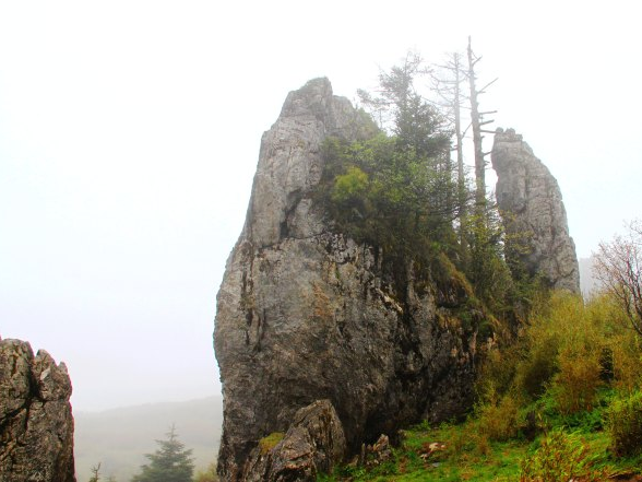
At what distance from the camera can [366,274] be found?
17.2 meters

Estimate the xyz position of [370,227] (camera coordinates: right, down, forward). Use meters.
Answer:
(2.15, -0.57, 18.28)

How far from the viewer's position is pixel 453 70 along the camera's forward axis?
31562mm

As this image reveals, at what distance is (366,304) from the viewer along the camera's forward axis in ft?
54.4

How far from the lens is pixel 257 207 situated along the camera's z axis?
62.7 feet

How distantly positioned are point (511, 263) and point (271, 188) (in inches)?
548

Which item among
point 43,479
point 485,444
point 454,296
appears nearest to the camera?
point 485,444

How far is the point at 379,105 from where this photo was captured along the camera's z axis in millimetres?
29671

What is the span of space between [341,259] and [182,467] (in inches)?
1112

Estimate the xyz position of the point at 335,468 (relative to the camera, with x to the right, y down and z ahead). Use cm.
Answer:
(47, 732, 1359)

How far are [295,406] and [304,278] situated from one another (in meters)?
4.90

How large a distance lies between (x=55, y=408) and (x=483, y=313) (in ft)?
56.4

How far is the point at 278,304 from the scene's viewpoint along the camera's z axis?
55.9 feet

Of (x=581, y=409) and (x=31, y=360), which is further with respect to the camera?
(x=31, y=360)

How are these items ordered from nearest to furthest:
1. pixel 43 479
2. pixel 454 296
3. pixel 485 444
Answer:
pixel 485 444
pixel 43 479
pixel 454 296

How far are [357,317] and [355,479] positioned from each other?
560 centimetres

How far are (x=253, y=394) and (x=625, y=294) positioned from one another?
13.3m

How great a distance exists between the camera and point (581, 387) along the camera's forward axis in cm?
1197

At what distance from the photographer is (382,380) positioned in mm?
15790

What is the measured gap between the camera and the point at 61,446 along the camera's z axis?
596 inches

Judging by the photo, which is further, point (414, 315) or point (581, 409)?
point (414, 315)

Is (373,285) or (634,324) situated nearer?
(634,324)

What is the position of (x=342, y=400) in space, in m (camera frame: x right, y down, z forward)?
(0.79, 5.95, 15.74)
